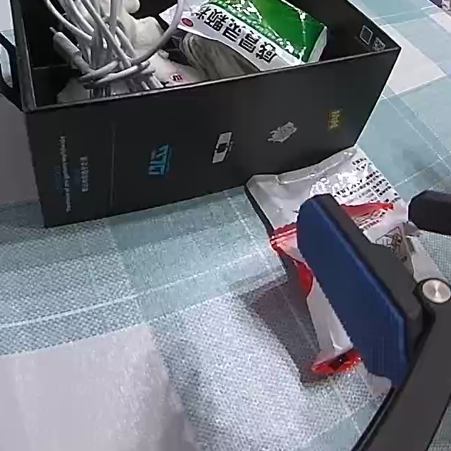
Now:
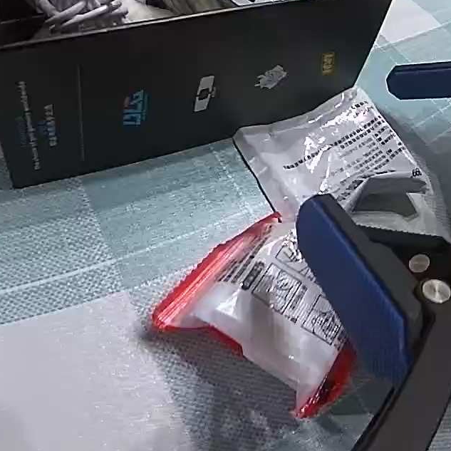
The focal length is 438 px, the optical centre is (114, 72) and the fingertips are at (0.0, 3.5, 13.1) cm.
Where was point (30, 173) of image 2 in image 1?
[62, 214]
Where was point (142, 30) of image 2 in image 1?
[171, 95]
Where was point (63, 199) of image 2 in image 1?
[90, 239]
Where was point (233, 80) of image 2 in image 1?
[248, 135]
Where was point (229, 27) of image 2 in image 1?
[247, 90]
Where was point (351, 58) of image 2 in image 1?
[355, 116]
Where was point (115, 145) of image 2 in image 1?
[139, 192]
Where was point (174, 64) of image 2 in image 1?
[196, 122]
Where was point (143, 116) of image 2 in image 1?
[167, 167]
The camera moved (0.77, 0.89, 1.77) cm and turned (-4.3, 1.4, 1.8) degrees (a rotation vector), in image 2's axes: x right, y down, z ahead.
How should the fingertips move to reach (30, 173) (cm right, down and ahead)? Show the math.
In image 1: (62, 214)
Lens distortion: small
With the camera's turn undone = (62, 214) rotated by (4.3, -1.4, -1.8) degrees = (56, 181)
Parallax in x = 56 - 30 = 26 px
Pixels from centre = 56 - 114 = -58 px
Depth = (focal length × move right - pixels from centre × move ahead) / parallax = (438 × 0.77 - (-58) × 1.77) / 26 = (337.26 - (-102.66)) / 26 = 439.92 / 26 = 16.9 cm
Right of the camera = (x - centre x) × depth / focal length = (30 - 114) × 16.9 / 438 = -3.2 cm
Down from the camera = (y - centre y) × depth / focal length = (173 - 72) × 16.9 / 438 = 3.9 cm
Offset = (right, down, depth) - fingertips = (-3.2, 3.9, 16.9) - (0.0, 3.5, 13.1) = (-3.2, 0.4, 3.8) cm
Between the fingers? no
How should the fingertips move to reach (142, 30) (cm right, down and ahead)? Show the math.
In image 1: (171, 95)
Lens distortion: small
With the camera's turn undone = (171, 95) rotated by (4.3, -1.4, -1.8) degrees = (160, 60)
Parallax in y = 60 - 30 = 30 px
Pixels from centre = 60 - 72 = -12 px
Depth = (focal length × move down - pixels from centre × move ahead) / parallax = (438 × 0.89 - (-12) × 1.77) / 30 = (389.82 - (-21.24)) / 30 = 411.06 / 30 = 13.7 cm
Right of the camera = (x - centre x) × depth / focal length = (142 - 114) × 13.7 / 438 = 0.9 cm
Down from the camera = (y - centre y) × depth / focal length = (30 - 72) × 13.7 / 438 = -1.3 cm
Offset = (right, down, depth) - fingertips = (0.9, -1.3, 13.7) - (0.0, 3.5, 13.1) = (0.9, -4.8, 0.6) cm
Between the fingers? no
